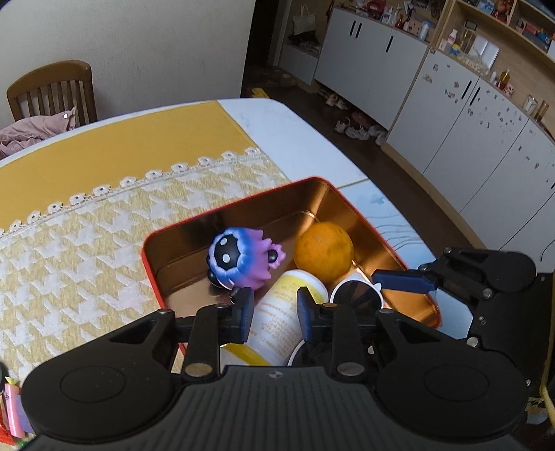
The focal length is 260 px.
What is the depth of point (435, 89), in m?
1.304
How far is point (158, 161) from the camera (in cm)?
30.9
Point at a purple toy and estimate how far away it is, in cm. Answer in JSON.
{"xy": [239, 259], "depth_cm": 18.9}
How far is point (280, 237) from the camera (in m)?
0.269
